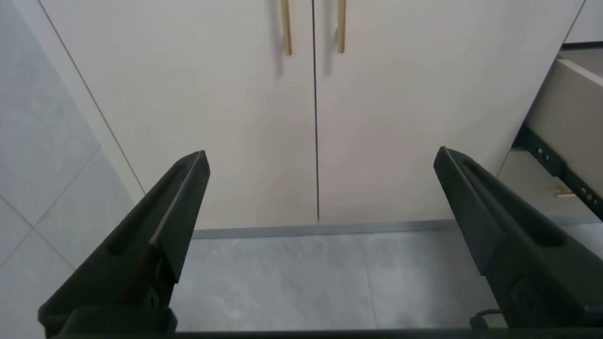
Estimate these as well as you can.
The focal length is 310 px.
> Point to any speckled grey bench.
No speckled grey bench in view.
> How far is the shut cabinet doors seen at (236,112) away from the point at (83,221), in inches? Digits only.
13.0
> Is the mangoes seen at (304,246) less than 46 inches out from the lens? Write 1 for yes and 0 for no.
Mangoes not found.
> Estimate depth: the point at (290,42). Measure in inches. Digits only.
17.2
